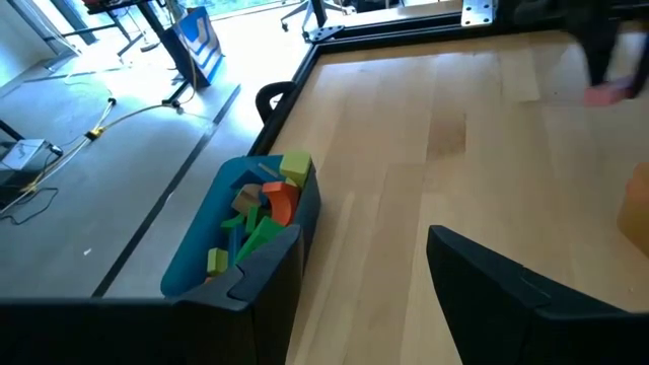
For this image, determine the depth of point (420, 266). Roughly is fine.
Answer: 13 in
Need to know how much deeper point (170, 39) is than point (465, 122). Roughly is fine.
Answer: 83 in
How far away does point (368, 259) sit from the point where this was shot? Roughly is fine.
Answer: 14 in
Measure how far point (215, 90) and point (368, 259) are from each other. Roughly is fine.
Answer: 105 in
